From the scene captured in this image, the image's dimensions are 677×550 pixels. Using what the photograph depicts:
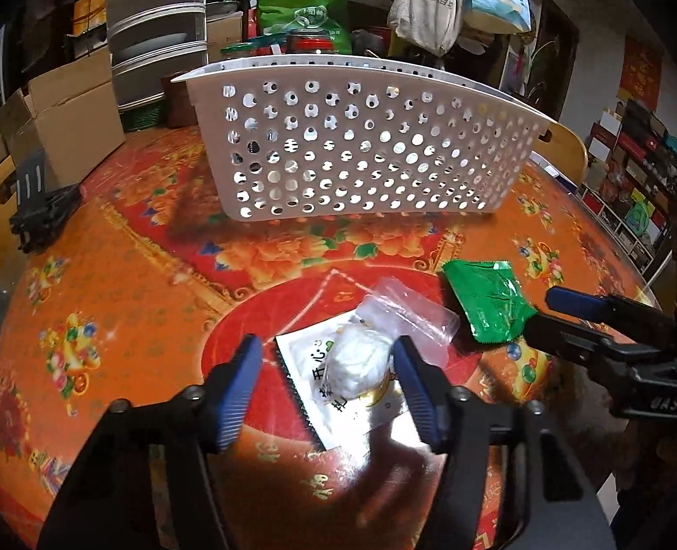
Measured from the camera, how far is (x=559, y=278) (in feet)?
0.661

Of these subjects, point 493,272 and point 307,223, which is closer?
point 493,272

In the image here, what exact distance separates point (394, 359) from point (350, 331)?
0.025 m

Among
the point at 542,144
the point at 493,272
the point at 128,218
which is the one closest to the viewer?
the point at 493,272

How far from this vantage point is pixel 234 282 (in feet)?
0.560

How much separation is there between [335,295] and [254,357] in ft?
0.253

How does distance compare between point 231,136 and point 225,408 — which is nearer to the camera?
point 225,408

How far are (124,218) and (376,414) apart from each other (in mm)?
280

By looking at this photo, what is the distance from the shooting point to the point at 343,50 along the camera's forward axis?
0.827 m

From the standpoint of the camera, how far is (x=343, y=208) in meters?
0.203

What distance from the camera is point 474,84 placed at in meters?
0.238

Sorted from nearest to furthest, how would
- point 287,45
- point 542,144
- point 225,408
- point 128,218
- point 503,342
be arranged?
point 225,408 < point 503,342 < point 128,218 < point 287,45 < point 542,144

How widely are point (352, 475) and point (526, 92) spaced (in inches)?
99.98

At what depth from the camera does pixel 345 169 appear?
16.9 cm

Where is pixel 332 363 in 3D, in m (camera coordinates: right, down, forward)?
(-0.002, 0.038, 0.111)

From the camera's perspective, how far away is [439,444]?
0.206 feet

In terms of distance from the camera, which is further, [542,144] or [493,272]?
[542,144]

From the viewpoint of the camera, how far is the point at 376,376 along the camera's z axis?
0.112 meters

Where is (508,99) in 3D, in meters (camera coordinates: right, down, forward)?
(0.183, -0.183, 0.199)

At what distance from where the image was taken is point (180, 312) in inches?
5.94

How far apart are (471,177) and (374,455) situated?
206mm

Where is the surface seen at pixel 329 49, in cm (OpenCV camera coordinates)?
(-1.4, -51.7, 46.2)

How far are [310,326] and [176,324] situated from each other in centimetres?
8.5
